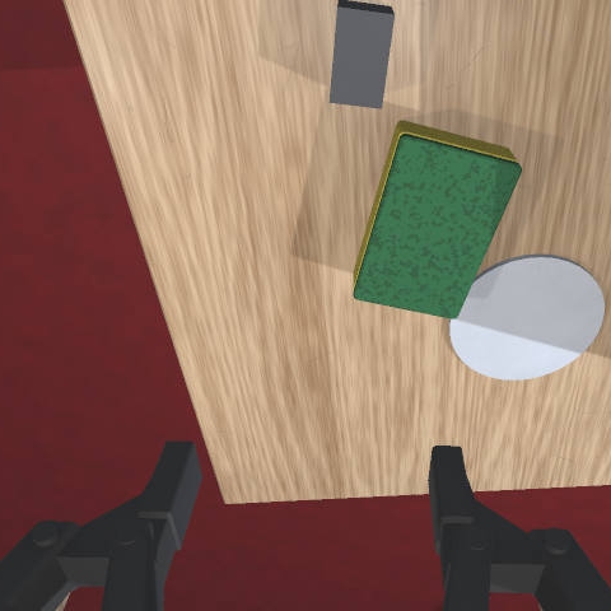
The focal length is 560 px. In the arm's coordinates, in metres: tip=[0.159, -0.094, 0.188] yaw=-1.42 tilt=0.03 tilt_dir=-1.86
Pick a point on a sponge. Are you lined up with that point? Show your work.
Sponge: pixel (433, 219)
Where the gripper would land: (336, 147)
Error right in the image ≈ 0.051 m
Error up in the image ≈ -0.027 m
Image right, in the arm's axes = (cos(yaw), sin(yaw)) = (cos(-1.42), sin(-1.42)) = (0.150, -0.989)
Image up, in the arm's axes = (-sin(yaw), cos(yaw)) = (0.989, 0.150)
Move = error right × image right + error up × image up = 0.051 × (0.150, -0.989) + (-0.027) × (0.989, 0.150) = (-0.019, -0.054) m
Goal = tip + move = (0.159, -0.094) + (-0.019, -0.054) = (0.140, -0.148) m
Distance to move = √((-0.019)² + (-0.054)²) = 0.057 m
Lined up (within 0.02 m)? 0.057 ≥ 0.02, so no
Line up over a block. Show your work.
Block: pixel (360, 54)
Where the gripper would land: (336, 147)
Error right in the image ≈ 0.012 m
Error up in the image ≈ 0.052 m
Image right, in the arm's axes = (cos(yaw), sin(yaw)) = (cos(-1.42), sin(-1.42)) = (0.150, -0.989)
Image up, in the arm's axes = (-sin(yaw), cos(yaw)) = (0.989, 0.150)
Move = error right × image right + error up × image up = 0.012 × (0.150, -0.989) + 0.052 × (0.989, 0.150) = (0.053, -0.004) m
Goal = tip + move = (0.159, -0.094) + (0.053, -0.004) = (0.212, -0.098) m
Distance to move = √(0.053² + (-0.004)²) = 0.053 m
Lined up before the move (within 0.02 m)? 0.053 ≥ 0.02, so no
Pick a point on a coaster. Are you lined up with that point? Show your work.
Coaster: pixel (527, 317)
Where the gripper would land: (336, 147)
Error right in the image ≈ 0.122 m
Error up in the image ≈ -0.108 m
Image right, in the arm's axes = (cos(yaw), sin(yaw)) = (cos(-1.42), sin(-1.42)) = (0.150, -0.989)
Image up, in the arm's axes = (-sin(yaw), cos(yaw)) = (0.989, 0.150)
Move = error right × image right + error up × image up = 0.122 × (0.150, -0.989) + (-0.108) × (0.989, 0.150) = (-0.089, -0.137) m
Goal = tip + move = (0.159, -0.094) + (-0.089, -0.137) = (0.070, -0.231) m
Distance to move = √((-0.089)² + (-0.137)²) = 0.163 m
Lined up (within 0.02 m)? 0.163 ≥ 0.02, so no
